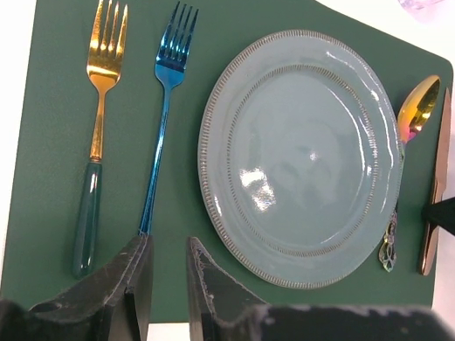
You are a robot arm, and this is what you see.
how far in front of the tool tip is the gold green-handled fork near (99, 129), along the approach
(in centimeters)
about 11.0 centimeters

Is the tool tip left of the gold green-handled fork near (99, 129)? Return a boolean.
false

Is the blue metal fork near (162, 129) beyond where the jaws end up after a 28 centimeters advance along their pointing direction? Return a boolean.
false

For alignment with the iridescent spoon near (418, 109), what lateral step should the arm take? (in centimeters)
25.1 centimeters to the right

